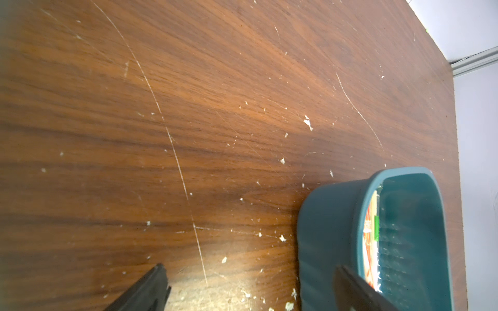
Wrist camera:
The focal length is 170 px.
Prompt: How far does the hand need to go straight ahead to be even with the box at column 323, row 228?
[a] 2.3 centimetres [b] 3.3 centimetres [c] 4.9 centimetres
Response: [b] 3.3 centimetres

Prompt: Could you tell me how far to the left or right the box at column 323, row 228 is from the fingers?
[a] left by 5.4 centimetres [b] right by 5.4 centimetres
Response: [b] right by 5.4 centimetres

